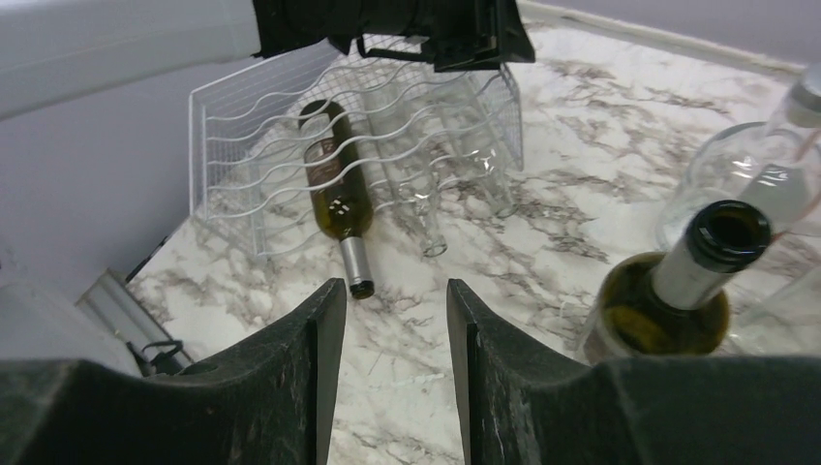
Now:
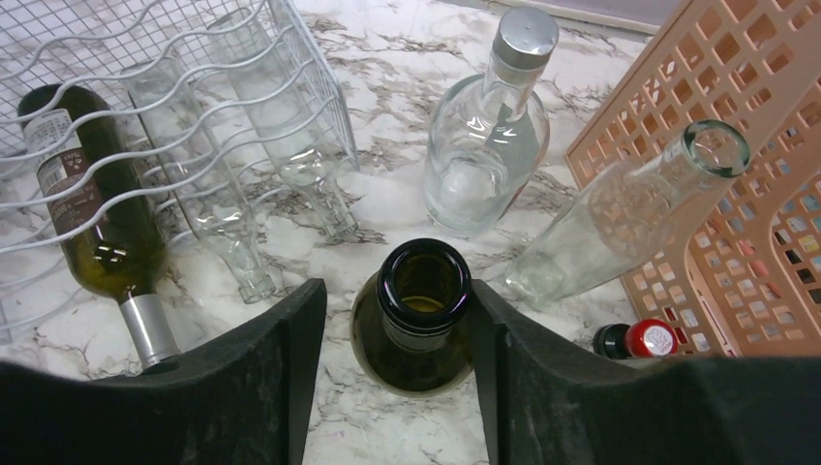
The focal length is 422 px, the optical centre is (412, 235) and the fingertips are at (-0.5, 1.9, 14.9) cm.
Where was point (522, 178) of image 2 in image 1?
[782, 224]
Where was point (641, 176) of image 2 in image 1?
out of view
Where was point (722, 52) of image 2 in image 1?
out of view
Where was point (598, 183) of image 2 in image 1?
out of view
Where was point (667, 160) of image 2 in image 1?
out of view
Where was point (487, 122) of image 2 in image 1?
[758, 163]
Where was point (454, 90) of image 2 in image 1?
[727, 132]
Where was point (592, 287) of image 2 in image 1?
out of view
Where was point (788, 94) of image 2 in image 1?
out of view
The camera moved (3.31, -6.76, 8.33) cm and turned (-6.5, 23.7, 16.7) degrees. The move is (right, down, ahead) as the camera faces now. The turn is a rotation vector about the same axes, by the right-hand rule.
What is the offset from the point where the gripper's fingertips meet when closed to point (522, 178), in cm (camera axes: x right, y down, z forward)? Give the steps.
In image 1: (782, 224)
Lens distortion: small
Without the rotation = (782, 224) rotated by (6.5, -23.7, -16.7) degrees = (531, 120)
Parallax in y = 120 - 178 = -58 px
Pixels from centre = 120 - 235 = -115 px
Depth = (focal length * move down - pixels from centre * move ahead) / parallax = (422 * (-6.76) - (-115) * 8.33) / (-58) = (-2852.72 - (-957.95)) / (-58) = -1894.77 / (-58) = 32.7 cm
Right of the camera = (x - centre x) * depth / focal length = (522 - 412) * 32.7 / 422 = 8.5 cm
Down from the camera = (y - centre y) * depth / focal length = (178 - 235) * 32.7 / 422 = -4.4 cm
From the fingertips = (right, down, depth) - fingertips = (8.5, -4.4, 32.7) - (-0.5, 1.9, 14.9) = (9.0, -6.3, 17.8) cm
Is that point where the fingertips would close? no
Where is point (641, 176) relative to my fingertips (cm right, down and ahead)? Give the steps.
In image 1: out of view, so can't triangulate
Depth ≈ 21.4 cm
Right of the camera = (x - centre x) * depth / focal length = (641 - 412) * 21.4 / 422 = 11.6 cm
Down from the camera = (y - centre y) * depth / focal length = (176 - 235) * 21.4 / 422 = -3.0 cm
From the fingertips = (right, down, depth) - fingertips = (11.6, -3.0, 21.4) - (-0.5, 1.9, 14.9) = (12.1, -4.9, 6.5) cm
Is that point where the fingertips would close? no
